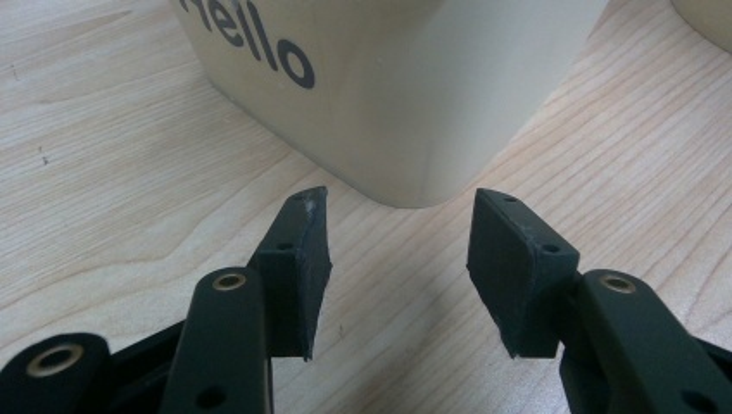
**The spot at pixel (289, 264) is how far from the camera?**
0.07 metres

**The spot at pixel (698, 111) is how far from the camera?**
0.16 metres

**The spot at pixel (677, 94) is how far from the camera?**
0.17 metres

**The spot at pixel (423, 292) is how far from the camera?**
0.12 metres

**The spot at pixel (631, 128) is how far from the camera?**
0.16 metres

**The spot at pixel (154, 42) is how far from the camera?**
0.19 metres

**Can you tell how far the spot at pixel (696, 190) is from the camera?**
0.14 metres

